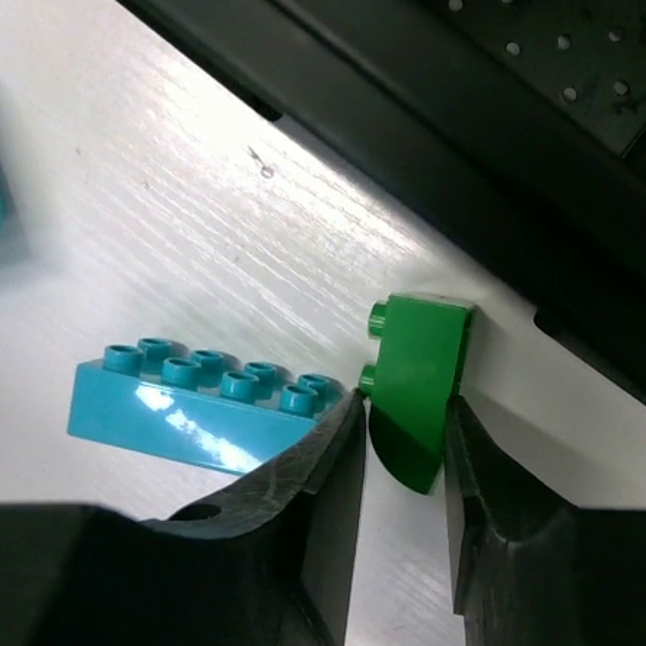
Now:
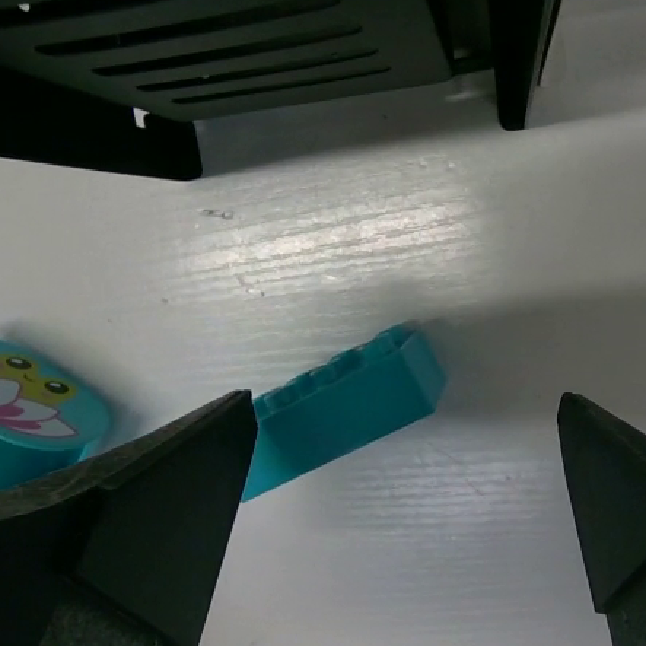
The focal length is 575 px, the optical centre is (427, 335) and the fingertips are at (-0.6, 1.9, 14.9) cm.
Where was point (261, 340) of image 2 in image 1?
[200, 293]
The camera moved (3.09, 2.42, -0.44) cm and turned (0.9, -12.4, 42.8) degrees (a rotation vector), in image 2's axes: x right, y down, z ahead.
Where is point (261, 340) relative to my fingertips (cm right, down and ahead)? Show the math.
Match in image 1: (200, 293)
Lens distortion: small
Without the rotation = (200, 293) rotated by (-0.9, 12.4, -42.8) degrees = (357, 417)
Parallax in x = 357 - 261 = 96 px
Pixels from centre = 357 - 427 = -70 px
Depth = (focal length × move right - pixels from centre × move ahead) / parallax = (575 × 3.09 - (-70) × (-0.44)) / 96 = (1776.75 - 30.8) / 96 = 1745.95 / 96 = 18.2 cm
Right of the camera = (x - centre x) × depth / focal length = (261 - 427) × 18.2 / 575 = -5.3 cm
Down from the camera = (y - centre y) × depth / focal length = (340 - 335) × 18.2 / 575 = 0.2 cm
Offset = (right, down, depth) - fingertips = (-5.3, 0.2, 18.2) - (-0.6, 1.9, 14.9) = (-4.7, -1.7, 3.3) cm
Between the fingers? no
